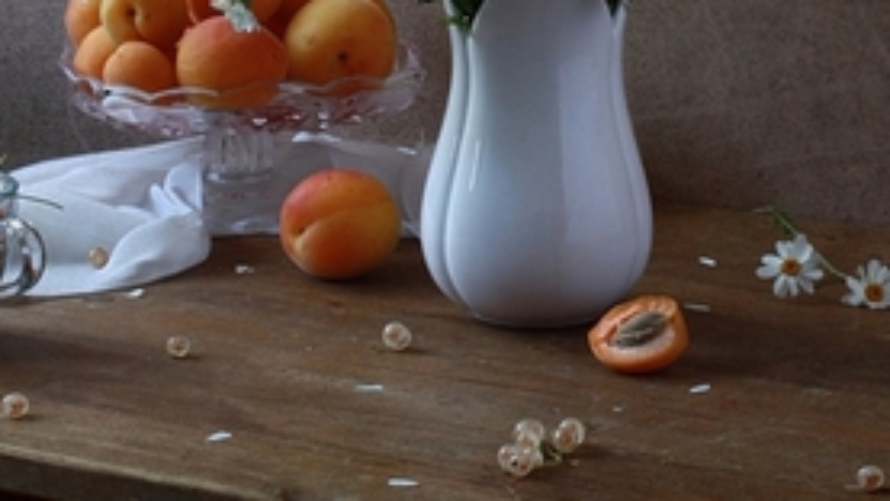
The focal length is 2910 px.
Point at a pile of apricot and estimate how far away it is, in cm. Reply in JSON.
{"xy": [210, 43], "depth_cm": 137.8}
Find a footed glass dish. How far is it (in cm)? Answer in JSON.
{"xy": [249, 133], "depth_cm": 144.2}
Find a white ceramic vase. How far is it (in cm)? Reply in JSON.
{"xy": [538, 165], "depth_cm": 125.3}
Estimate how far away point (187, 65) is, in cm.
138.4
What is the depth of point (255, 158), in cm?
146.5
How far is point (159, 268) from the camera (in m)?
1.364
